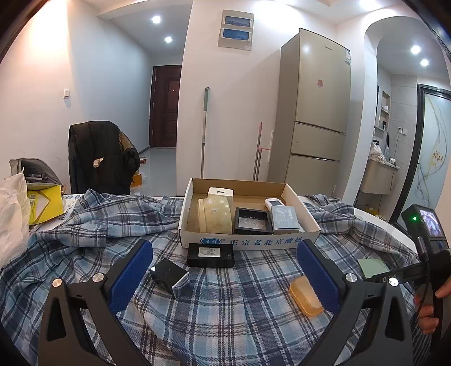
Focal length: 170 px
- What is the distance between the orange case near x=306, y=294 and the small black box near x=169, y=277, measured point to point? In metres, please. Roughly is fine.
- About 0.17 m
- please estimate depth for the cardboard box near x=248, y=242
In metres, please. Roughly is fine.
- About 0.26 m
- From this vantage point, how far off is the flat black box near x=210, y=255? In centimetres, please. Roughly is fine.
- About 23 cm
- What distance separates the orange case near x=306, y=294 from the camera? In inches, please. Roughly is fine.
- About 7 in
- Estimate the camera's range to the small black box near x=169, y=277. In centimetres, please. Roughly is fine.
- About 17 cm
